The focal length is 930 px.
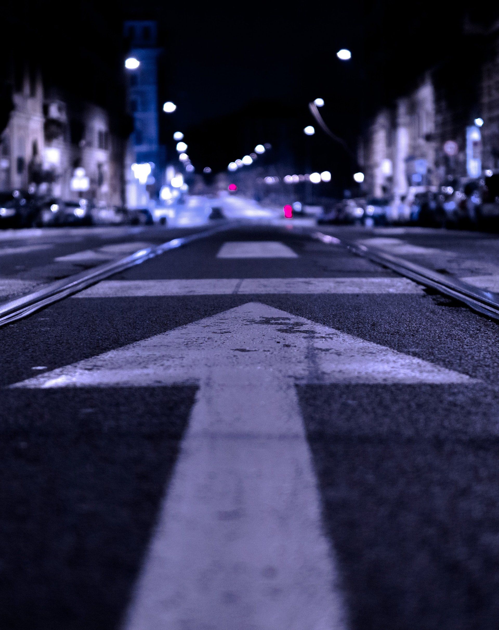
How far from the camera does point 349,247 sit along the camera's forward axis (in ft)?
58.6

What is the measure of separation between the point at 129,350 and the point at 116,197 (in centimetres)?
7471

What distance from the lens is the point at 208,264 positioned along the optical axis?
1323 centimetres

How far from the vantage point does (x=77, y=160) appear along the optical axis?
6606 centimetres

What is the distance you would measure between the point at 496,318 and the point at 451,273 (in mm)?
4631

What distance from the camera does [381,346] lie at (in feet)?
18.8

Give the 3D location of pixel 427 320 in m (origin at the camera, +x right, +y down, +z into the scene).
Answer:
(1.35, 0.04, 7.08)

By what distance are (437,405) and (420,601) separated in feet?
6.49

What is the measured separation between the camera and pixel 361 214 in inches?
1820

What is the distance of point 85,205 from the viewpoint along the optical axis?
154ft

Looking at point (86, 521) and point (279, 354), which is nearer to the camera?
point (86, 521)

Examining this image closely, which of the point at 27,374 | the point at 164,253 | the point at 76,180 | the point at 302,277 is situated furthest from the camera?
the point at 76,180

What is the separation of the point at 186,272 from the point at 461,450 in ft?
28.5

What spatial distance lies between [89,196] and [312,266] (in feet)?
190

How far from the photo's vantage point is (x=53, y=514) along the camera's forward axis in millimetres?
2711

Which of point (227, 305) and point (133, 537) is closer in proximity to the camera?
point (133, 537)

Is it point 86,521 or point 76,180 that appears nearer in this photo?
point 86,521

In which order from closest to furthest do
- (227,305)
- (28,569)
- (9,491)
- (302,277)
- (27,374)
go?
(28,569) → (9,491) → (27,374) → (227,305) → (302,277)

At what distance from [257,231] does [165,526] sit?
27.6 meters

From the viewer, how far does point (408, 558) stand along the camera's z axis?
7.85 feet

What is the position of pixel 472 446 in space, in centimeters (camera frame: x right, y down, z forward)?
(82, 48, 342)

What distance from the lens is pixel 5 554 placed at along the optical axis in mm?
2438

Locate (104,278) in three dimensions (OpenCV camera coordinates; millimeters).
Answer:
(-1735, -440, 11156)
